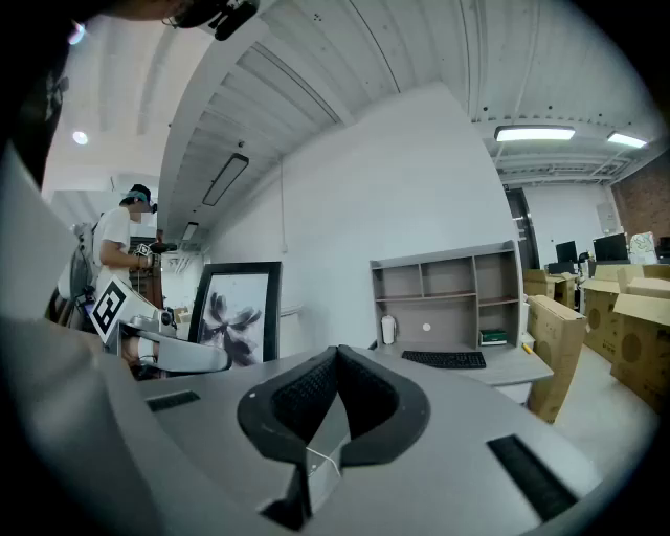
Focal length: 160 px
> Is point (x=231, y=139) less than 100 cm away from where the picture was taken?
Nope
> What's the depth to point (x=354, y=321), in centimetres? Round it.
About 125 cm from the camera.
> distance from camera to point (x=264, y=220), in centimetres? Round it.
It's about 200 cm away.
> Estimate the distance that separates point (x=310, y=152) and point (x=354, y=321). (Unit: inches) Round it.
They're about 73 in apart.
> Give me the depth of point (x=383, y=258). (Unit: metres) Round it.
Maybe 1.13 m.
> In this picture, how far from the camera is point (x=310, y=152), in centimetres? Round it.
About 156 cm.
